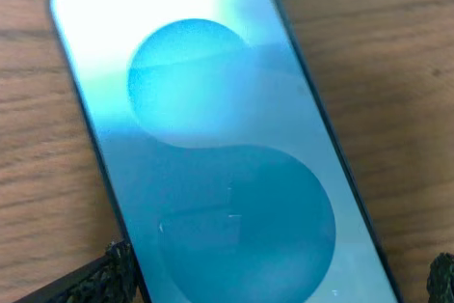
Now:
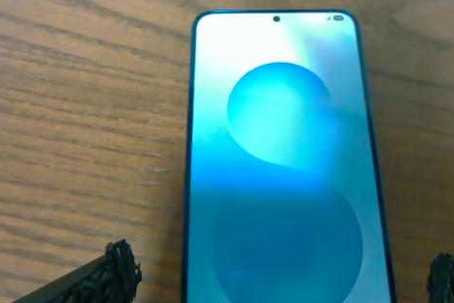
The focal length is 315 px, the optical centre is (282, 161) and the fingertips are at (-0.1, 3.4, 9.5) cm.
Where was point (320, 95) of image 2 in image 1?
[235, 47]
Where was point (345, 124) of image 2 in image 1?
[273, 74]
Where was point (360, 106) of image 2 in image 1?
[285, 46]
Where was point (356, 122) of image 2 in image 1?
[284, 67]
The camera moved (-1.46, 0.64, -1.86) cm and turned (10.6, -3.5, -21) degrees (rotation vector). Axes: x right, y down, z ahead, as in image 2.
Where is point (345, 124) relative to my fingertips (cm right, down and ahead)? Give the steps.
Same point in image 1: (273, 74)
Lens distortion: small
With the camera's turn undone = (273, 74) rotated by (-10.6, 3.5, 21) degrees = (312, 139)
Shift in x = 312 - 345 = -33 px
Pixels from centre = 312 - 282 = 30 px
Depth = (focal length · move right - pixels from centre · move ahead) / shift = (315 · (-1.46) - 30 · (-1.86)) / (-33) = (-459.9 - (-55.8)) / (-33) = -404.1 / (-33) = 12.2 cm
Right of the camera = (x - centre x) · depth / focal length = (345 - 282) · 12.2 / 315 = 2.4 cm
Down from the camera = (y - centre y) · depth / focal length = (124 - 161) · 12.2 / 315 = -1.4 cm
Offset = (right, down, depth) - fingertips = (2.4, -1.4, 12.2) - (-0.1, 3.4, 9.5) = (2.5, -4.8, 2.7) cm
Between the fingers? no
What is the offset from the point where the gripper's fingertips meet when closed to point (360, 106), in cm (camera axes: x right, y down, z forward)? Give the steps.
Same point in image 1: (285, 46)
Lens distortion: small
With the camera's turn undone = (285, 46) rotated by (-10.6, 3.5, 21) degrees = (332, 118)
Shift in x = 332 - 360 = -28 px
Pixels from centre = 332 - 282 = 50 px
Depth = (focal length · move right - pixels from centre · move ahead) / shift = (315 · (-1.46) - 50 · (-1.86)) / (-28) = (-459.9 - (-93)) / (-28) = -366.9 / (-28) = 13.1 cm
Right of the camera = (x - centre x) · depth / focal length = (360 - 282) · 13.1 / 315 = 3.2 cm
Down from the camera = (y - centre y) · depth / focal length = (106 - 161) · 13.1 / 315 = -2.3 cm
Offset = (right, down, depth) - fingertips = (3.2, -2.3, 13.1) - (-0.1, 3.4, 9.5) = (3.3, -5.7, 3.6) cm
Between the fingers? no
